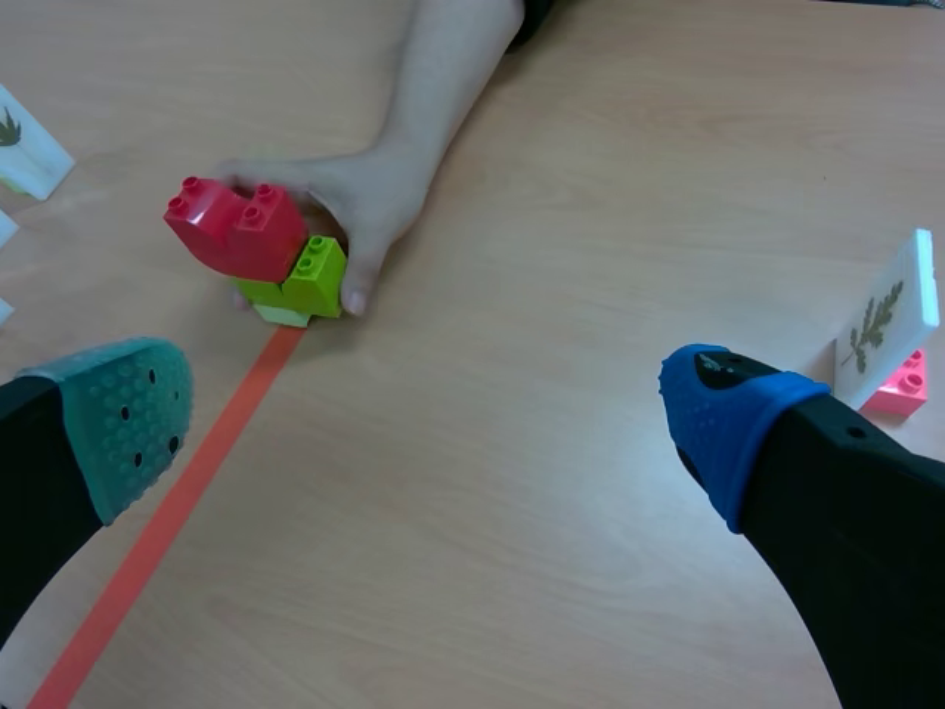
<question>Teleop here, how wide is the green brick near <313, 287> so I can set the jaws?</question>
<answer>roughly 3.0 centimetres</answer>
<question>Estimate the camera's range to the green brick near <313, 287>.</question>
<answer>Depth: 33.7 centimetres.</answer>
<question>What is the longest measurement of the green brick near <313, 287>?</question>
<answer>It measures roughly 4.8 centimetres.</answer>
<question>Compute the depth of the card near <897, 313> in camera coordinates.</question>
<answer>Its depth is about 25.2 centimetres.</answer>
